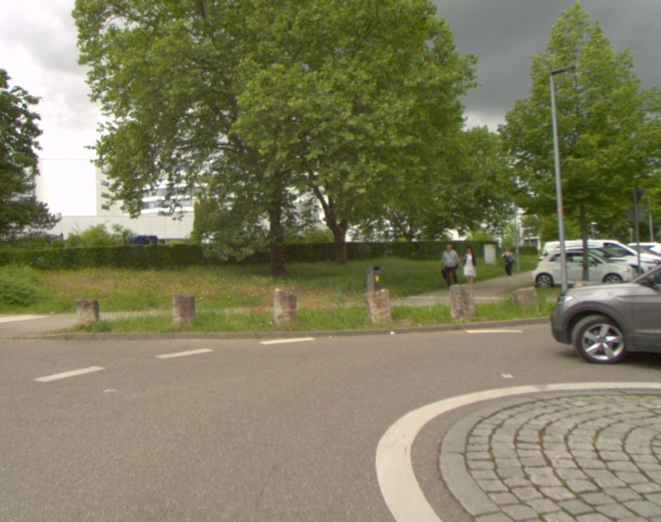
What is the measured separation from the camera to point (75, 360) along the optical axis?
28.5ft

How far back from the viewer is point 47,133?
32.5 meters

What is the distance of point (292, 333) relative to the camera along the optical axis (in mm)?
10403

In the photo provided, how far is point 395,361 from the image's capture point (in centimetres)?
828

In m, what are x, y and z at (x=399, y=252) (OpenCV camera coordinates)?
(4.69, -0.69, 42.53)

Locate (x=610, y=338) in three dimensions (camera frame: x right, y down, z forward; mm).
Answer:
(3569, 1006, 7922)

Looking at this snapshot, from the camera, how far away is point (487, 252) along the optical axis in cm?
4168

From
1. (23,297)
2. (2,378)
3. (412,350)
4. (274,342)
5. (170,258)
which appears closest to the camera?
(2,378)

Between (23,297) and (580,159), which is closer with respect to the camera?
(23,297)

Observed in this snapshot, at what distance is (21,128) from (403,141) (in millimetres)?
25118

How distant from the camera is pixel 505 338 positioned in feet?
34.2

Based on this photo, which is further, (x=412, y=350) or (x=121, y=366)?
(x=412, y=350)

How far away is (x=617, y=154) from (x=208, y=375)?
16.0 meters

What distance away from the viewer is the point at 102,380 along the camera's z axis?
7319mm

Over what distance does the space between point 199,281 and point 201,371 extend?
14164 millimetres

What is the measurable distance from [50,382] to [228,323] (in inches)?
185

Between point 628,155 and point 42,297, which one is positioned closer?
point 42,297

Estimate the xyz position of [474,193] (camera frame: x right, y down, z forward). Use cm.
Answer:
(1141, -558, 4824)

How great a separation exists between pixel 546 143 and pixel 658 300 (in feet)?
44.7

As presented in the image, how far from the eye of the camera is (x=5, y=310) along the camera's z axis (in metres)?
14.1

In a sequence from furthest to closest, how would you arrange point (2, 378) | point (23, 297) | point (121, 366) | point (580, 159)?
point (580, 159) → point (23, 297) → point (121, 366) → point (2, 378)

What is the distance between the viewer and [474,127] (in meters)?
47.1

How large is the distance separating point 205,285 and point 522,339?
12650 millimetres
